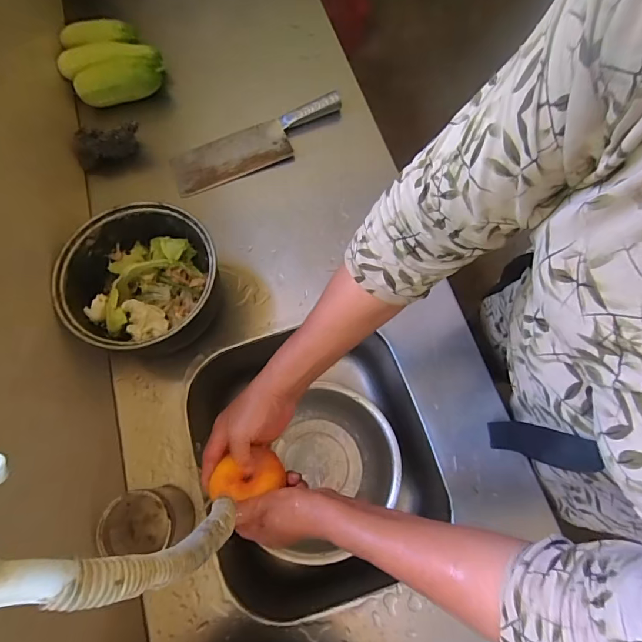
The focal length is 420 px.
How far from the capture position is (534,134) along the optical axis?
0.798 feet

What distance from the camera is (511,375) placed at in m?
0.489

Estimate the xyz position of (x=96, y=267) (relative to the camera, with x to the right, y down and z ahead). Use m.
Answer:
(-0.328, -0.078, 0.609)

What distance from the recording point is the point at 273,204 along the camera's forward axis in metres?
0.689

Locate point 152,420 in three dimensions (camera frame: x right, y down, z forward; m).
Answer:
(-0.236, 0.139, 0.587)

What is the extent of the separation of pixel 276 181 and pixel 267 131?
0.331 ft

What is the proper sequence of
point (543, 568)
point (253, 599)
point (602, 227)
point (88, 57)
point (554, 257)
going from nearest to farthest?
point (602, 227)
point (554, 257)
point (543, 568)
point (253, 599)
point (88, 57)

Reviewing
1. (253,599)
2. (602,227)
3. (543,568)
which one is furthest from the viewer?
(253,599)

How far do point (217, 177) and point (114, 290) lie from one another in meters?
0.271

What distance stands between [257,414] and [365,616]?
0.292 meters

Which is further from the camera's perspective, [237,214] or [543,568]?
[237,214]

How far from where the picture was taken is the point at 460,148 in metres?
0.298

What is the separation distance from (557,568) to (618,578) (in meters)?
0.040

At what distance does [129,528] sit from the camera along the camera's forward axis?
52.0cm

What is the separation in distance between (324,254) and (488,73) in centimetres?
149.9

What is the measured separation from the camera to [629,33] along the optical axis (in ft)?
0.586

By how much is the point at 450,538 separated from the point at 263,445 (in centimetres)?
22.2

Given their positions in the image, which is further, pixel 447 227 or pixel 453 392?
pixel 453 392

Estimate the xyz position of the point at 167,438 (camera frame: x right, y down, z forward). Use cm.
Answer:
(-21.2, 16.2, 57.6)

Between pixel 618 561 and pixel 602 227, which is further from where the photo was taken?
pixel 618 561

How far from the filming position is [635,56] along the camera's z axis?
0.180 m

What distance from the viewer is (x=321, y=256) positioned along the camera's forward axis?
2.150ft

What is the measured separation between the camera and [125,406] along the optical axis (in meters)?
0.593
